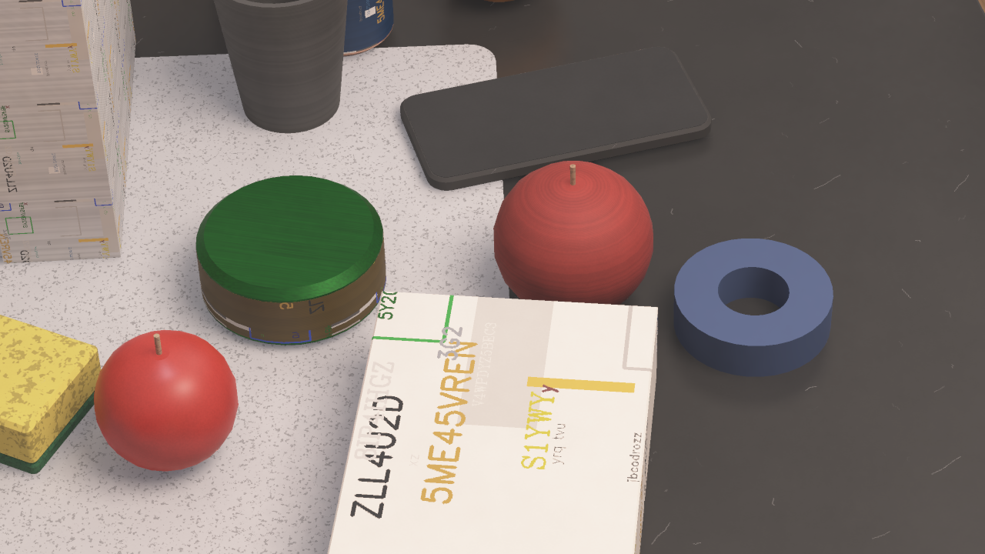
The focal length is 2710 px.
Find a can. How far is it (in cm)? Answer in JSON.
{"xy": [291, 260], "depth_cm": 121.0}
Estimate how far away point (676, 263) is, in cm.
125.6
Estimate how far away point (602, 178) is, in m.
1.202
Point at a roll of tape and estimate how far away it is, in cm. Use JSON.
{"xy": [747, 334], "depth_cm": 119.3}
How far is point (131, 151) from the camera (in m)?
1.323
